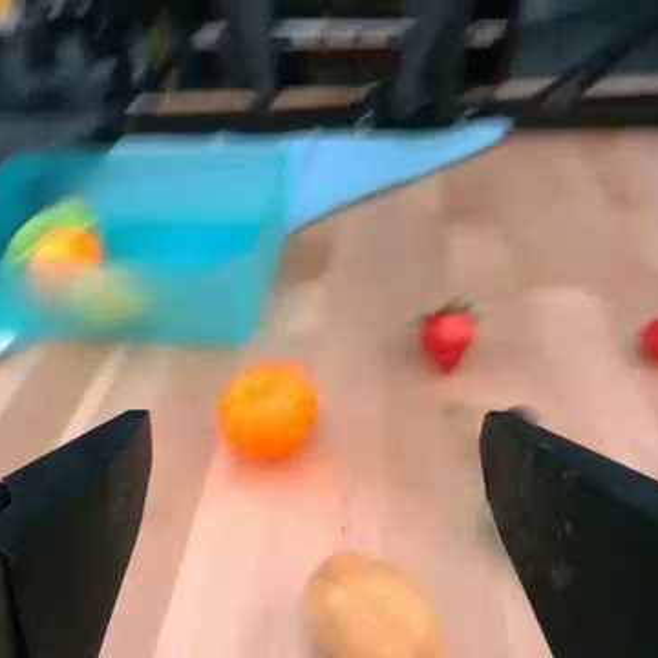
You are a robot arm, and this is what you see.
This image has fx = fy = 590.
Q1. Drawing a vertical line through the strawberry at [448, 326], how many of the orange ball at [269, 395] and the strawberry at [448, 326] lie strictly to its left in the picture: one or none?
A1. one

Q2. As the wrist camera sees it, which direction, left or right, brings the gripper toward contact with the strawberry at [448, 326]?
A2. right

